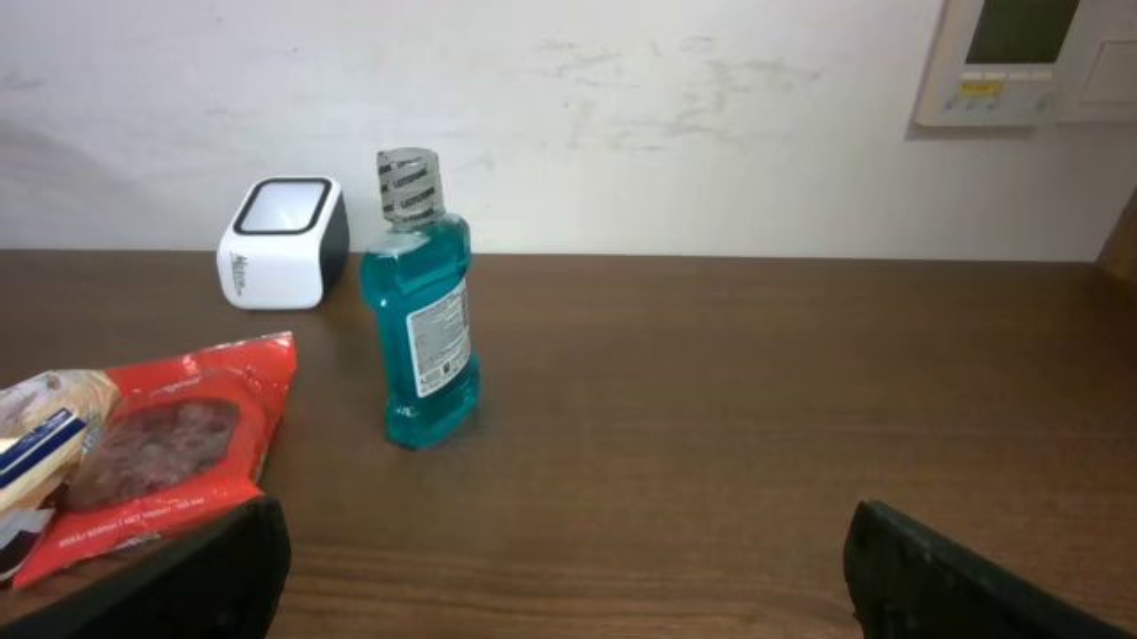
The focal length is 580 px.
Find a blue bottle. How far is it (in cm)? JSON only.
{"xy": [416, 260], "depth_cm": 30.1}
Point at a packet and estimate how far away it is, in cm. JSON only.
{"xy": [171, 460], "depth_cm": 30.5}
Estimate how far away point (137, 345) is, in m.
0.47
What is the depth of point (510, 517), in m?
0.31
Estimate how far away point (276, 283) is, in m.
0.51
